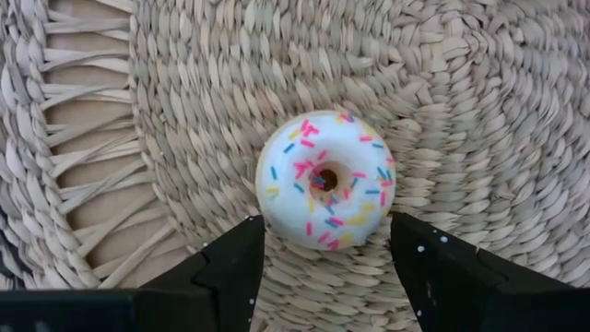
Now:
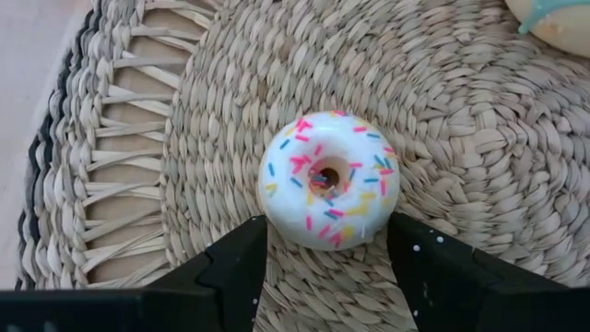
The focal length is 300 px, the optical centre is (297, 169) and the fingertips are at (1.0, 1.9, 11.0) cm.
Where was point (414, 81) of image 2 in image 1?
out of view
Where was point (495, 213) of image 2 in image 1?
[454, 114]
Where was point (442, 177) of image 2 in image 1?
[411, 82]
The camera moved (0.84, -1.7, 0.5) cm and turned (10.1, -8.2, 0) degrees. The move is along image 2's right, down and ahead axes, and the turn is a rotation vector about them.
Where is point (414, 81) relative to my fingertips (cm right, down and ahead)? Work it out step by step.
In image 1: out of view, so can't triangulate
Depth: about 11.9 cm
Right of the camera = (x - centre x) * depth / focal length = (414 - 297) * 11.9 / 300 = 4.6 cm
Down from the camera = (y - centre y) * depth / focal length = (81 - 169) * 11.9 / 300 = -3.5 cm
From the fingertips = (right, down, depth) - fingertips = (4.6, -3.5, 11.9) - (1.0, 1.9, 11.0) = (3.6, -5.4, 0.9) cm
Would the fingertips close on that exact spot? no
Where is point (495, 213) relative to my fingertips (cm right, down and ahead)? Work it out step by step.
In image 1: (454, 114)
Lens distortion: small
Corrected for the turn = (454, 114) rotated by (-10.1, 8.2, 0) degrees = (510, 165)
Parallax in y = 165 - 213 = -48 px
Pixels from centre = 165 - 169 = -4 px
Depth = (focal length * move down - pixels from centre * move ahead) / parallax = (300 * (-1.7) - (-4) * 0.5) / (-48) = (-510 - (-2)) / (-48) = -508 / (-48) = 10.6 cm
Right of the camera = (x - centre x) * depth / focal length = (495 - 297) * 10.6 / 300 = 7.0 cm
Down from the camera = (y - centre y) * depth / focal length = (213 - 169) * 10.6 / 300 = 1.6 cm
From the fingertips = (right, down, depth) - fingertips = (7.0, 1.6, 10.6) - (1.0, 1.9, 11.0) = (6.0, -0.3, -0.4) cm
Would the fingertips close on that exact spot? no
